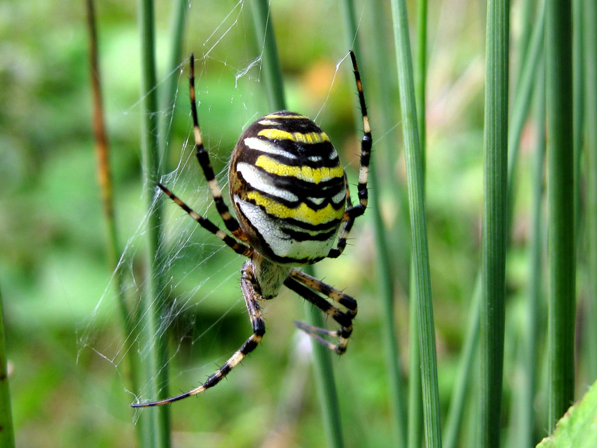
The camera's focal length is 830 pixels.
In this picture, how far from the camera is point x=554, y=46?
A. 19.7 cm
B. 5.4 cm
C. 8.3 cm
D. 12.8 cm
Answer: B
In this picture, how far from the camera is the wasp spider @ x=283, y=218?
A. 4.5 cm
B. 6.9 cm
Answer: B
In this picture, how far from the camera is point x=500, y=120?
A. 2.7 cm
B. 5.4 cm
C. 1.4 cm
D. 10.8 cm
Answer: B
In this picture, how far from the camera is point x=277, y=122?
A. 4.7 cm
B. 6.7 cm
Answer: B
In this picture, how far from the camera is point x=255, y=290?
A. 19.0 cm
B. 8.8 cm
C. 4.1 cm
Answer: B
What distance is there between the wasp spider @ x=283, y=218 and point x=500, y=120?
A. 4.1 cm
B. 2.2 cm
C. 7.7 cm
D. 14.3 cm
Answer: B
